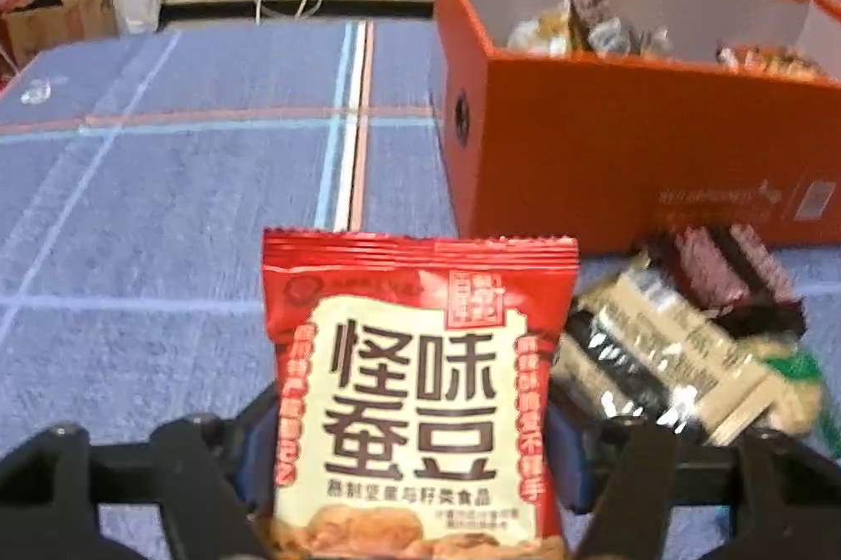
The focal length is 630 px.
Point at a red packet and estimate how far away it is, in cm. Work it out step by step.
Position in the image: (418, 403)
Endpoints: (279, 398), (546, 405)
Size in pixels = √((546 − 279)² + (405 − 398)²) = 267 px
Actual size ≈ 5.8 cm
Distance from the camera = focal length × actual size ÷ size in pixels = 630 × 5.8 ÷ 267 = 13.7 cm
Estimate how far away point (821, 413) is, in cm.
21.4
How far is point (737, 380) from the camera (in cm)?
20.9
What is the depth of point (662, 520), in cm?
7.0
